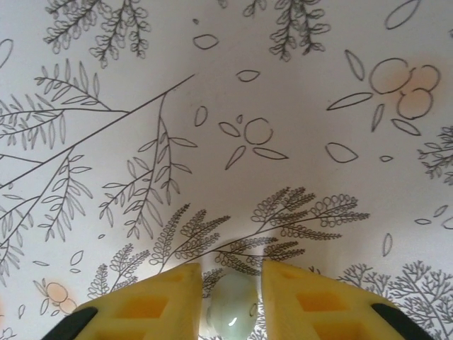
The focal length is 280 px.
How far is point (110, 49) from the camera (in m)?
0.08
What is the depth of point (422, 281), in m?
0.08
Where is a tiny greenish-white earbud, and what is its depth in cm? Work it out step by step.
Pixel: (231, 314)
Opposite edges: (210, 305), (257, 307)
Size in the image = sqrt((257 - 210)**2 + (307 - 305)**2) = 47 px
Real size ~ 1.5 cm
Distance = focal length * real size / size in the image = 280 * 1.5 / 47 = 8.9 cm
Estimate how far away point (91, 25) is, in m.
0.08
